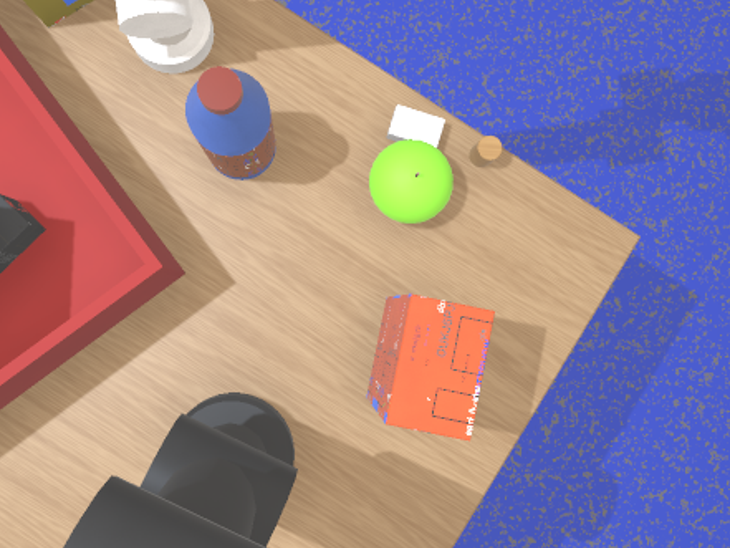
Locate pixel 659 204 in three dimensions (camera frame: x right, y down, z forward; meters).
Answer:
(0.604, -0.143, 1.663)

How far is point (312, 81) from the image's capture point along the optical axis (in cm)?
74.1

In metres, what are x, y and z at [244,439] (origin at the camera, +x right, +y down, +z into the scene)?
(-0.094, 0.129, 0.631)

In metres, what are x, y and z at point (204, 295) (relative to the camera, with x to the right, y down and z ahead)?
(-0.144, 0.019, 0.726)

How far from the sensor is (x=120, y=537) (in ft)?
1.08

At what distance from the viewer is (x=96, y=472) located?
71.2cm

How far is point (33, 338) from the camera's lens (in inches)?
27.94

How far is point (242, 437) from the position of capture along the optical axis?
632 millimetres

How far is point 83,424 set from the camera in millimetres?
713

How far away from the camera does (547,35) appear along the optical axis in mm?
1660

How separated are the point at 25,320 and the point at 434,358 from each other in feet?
1.24

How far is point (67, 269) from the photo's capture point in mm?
714

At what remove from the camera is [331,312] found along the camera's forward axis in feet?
2.41
